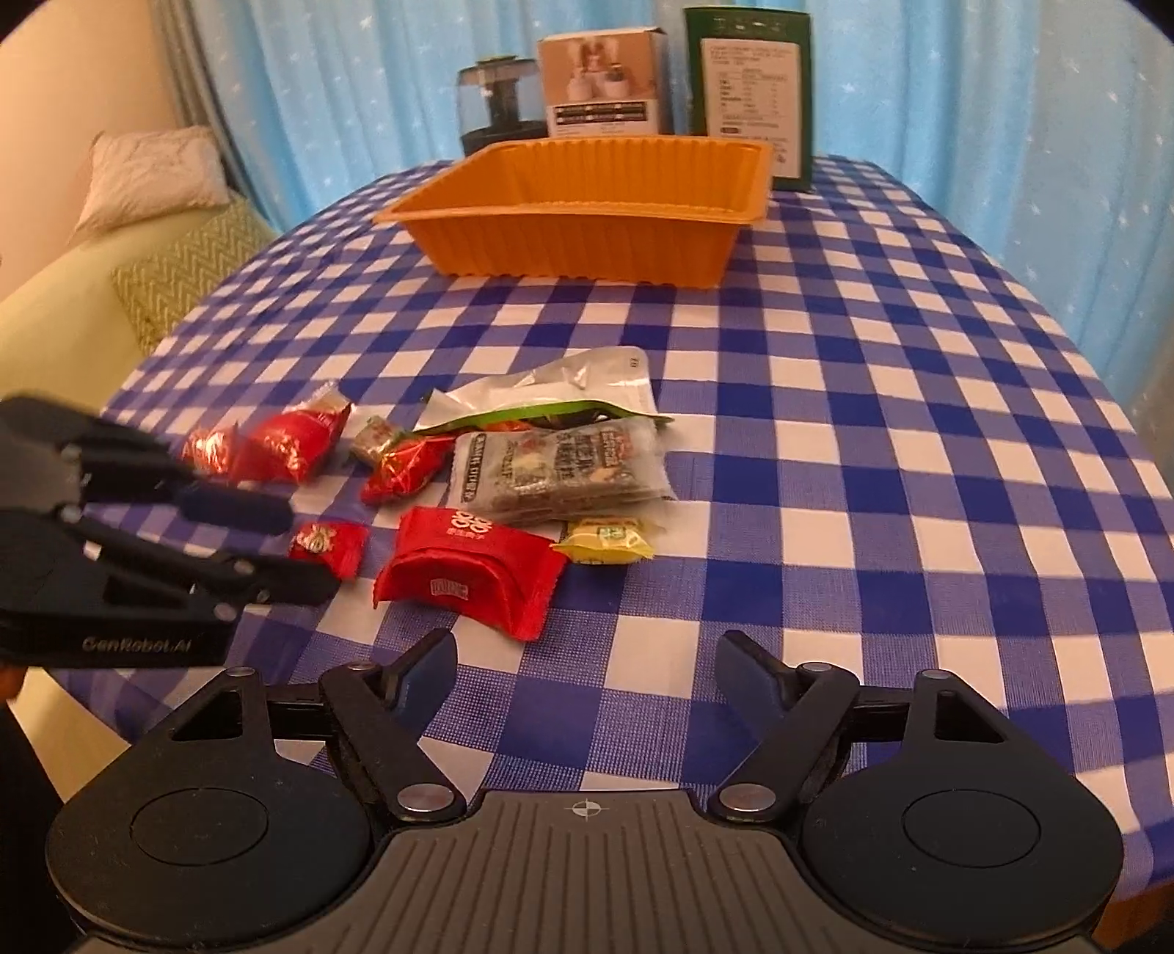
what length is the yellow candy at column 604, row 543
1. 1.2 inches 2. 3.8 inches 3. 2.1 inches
1

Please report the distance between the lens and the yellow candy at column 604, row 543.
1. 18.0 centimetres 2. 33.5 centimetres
1

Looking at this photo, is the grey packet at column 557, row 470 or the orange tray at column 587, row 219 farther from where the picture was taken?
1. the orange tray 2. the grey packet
1

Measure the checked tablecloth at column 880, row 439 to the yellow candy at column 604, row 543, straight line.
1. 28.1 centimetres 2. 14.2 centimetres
2

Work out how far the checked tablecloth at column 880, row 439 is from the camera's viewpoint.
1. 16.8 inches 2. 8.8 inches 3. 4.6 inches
2

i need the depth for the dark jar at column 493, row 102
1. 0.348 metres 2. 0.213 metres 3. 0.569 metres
3

